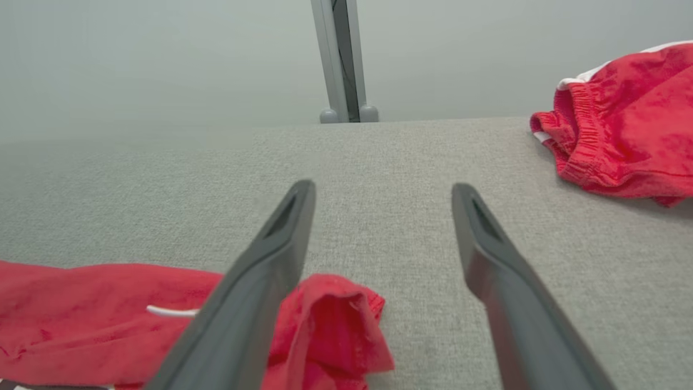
Distance of the garment at pixel (74,320) from the lens, in centimeters? Round it. Format: JSON
Answer:
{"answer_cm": 20}
Depth to pixel (496,88), please. Give it in centimeters. Round it. Format: JSON
Answer:
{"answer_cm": 67}
Can you tell me which is farther away, pixel (360,178) or pixel (605,332)? Format: JSON
Answer:
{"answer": "pixel (360,178)"}
Length of the straight line joining the garment at pixel (74,320) and pixel (605,332), in centimeters? Round it. Format: JSON
Answer:
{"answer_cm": 28}
